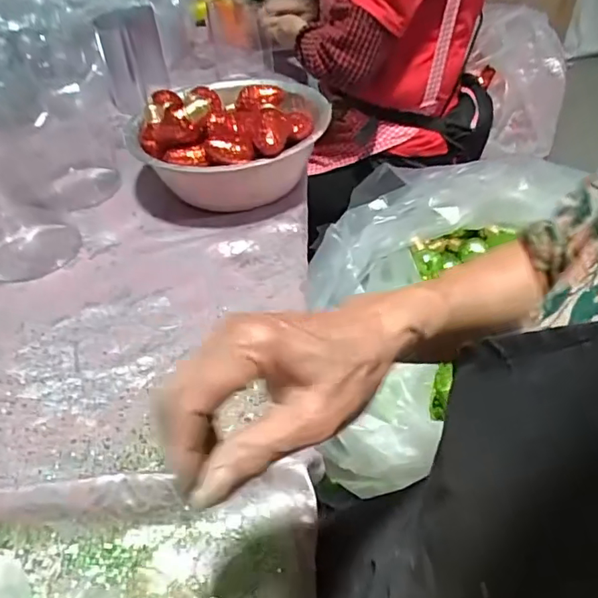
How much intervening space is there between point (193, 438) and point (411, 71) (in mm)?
858

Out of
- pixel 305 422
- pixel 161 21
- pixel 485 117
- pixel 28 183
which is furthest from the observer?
pixel 161 21

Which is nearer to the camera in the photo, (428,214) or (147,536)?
(147,536)

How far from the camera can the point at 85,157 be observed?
0.92 meters

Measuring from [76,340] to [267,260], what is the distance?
245 mm

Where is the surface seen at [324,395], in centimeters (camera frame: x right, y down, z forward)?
(1.1, 4.1, 22.8)

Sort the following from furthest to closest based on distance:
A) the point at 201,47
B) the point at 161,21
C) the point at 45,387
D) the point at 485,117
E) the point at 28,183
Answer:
the point at 201,47, the point at 161,21, the point at 485,117, the point at 28,183, the point at 45,387

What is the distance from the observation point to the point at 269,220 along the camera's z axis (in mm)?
733

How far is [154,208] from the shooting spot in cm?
78.2

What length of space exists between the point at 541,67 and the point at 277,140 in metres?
1.25

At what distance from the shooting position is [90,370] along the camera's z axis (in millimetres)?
570

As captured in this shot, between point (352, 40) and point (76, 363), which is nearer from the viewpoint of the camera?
point (76, 363)

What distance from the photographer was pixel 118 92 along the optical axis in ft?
3.52

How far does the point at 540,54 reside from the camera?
157.0 cm

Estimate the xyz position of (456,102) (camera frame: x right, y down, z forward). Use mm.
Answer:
(298, -373, 1007)

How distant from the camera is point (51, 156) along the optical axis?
87.9 cm

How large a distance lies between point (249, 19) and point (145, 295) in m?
0.79

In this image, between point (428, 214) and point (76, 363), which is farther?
point (428, 214)

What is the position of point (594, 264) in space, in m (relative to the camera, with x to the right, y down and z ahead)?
(0.118, -0.014, 0.212)

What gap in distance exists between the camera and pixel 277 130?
0.68m

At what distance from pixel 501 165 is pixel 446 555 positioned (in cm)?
74.1

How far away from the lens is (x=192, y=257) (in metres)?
0.68

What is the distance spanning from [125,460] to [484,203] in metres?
0.63
